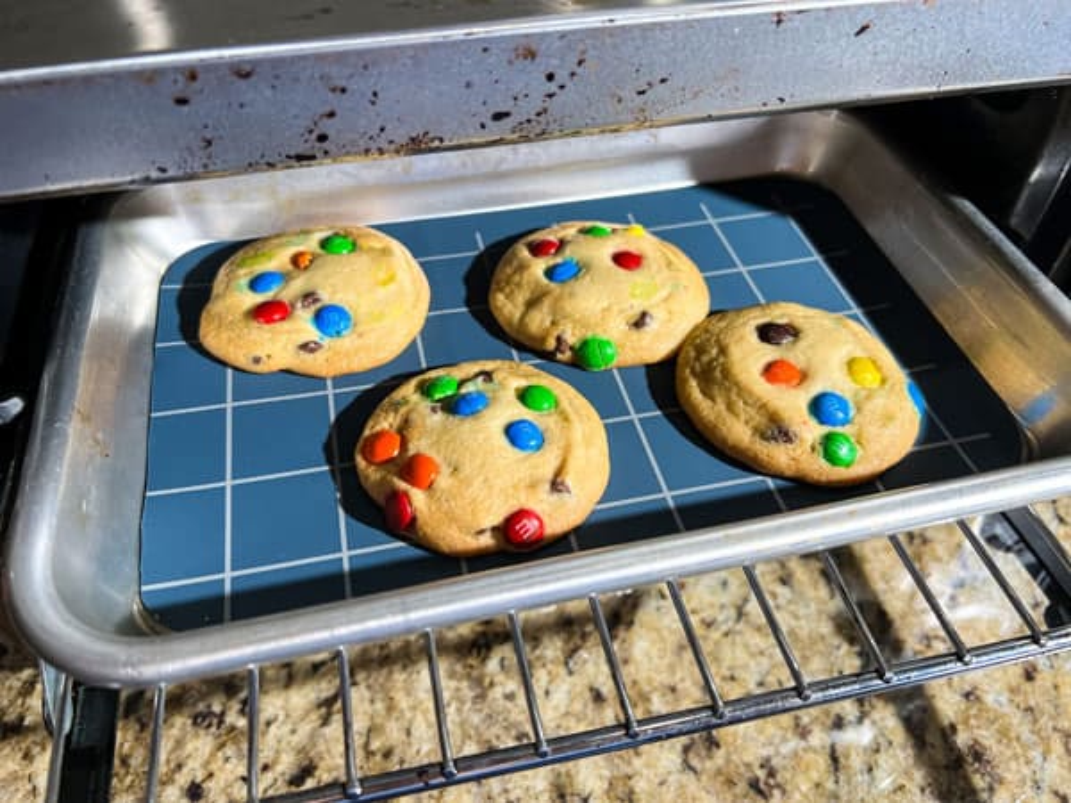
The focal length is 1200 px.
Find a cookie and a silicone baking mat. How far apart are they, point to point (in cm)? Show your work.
Cookie: at (484, 457), depth ≈ 38.7 cm
Silicone baking mat: at (298, 438), depth ≈ 40.8 cm
Difference across the image ≈ 6.4 cm
Depth difference = 40.8 − 38.7 = 2.1 cm
Total distance = √(difference across the image² + depth difference²) = √(6.4² + 2.1²) = 6.7 cm
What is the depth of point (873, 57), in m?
0.296
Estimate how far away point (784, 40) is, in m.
0.290
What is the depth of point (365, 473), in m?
0.392
